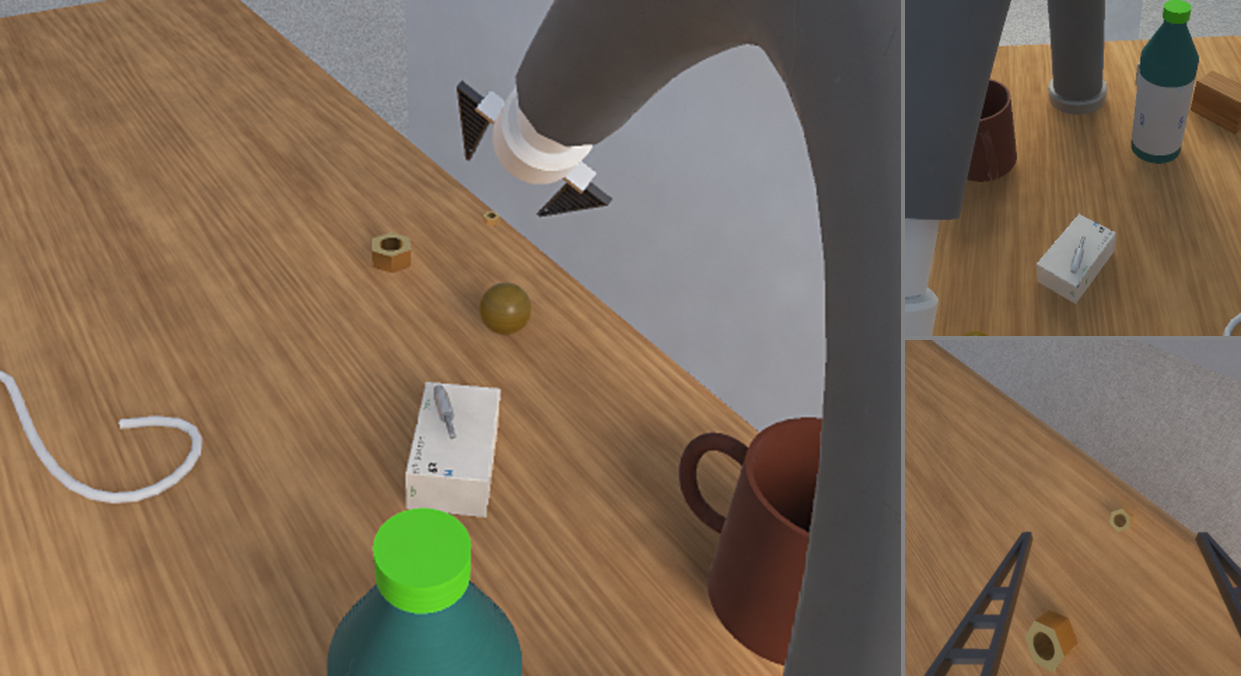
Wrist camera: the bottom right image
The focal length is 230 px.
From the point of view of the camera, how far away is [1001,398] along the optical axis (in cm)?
20.2

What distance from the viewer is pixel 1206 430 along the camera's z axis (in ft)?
2.240

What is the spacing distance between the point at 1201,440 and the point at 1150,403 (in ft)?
0.730

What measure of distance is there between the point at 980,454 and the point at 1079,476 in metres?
0.112

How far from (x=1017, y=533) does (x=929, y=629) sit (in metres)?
0.210

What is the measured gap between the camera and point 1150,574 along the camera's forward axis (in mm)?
133

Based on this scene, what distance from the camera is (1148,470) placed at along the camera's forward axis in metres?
0.794

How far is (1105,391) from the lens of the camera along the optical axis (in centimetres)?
87.2

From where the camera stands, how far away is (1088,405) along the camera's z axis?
0.918 metres

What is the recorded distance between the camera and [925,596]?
0.976 feet

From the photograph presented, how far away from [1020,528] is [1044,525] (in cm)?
2.7

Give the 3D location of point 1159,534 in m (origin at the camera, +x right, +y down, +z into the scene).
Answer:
(0.051, 0.016, 0.129)

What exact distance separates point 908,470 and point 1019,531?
0.671ft

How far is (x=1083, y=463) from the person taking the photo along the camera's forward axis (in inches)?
6.14

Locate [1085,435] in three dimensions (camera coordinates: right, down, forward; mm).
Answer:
(54, -299, 933)

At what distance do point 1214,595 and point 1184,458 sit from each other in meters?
0.710

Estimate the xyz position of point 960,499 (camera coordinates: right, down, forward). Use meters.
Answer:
(-0.114, -0.009, 0.242)

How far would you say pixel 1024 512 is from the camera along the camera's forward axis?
0.191m
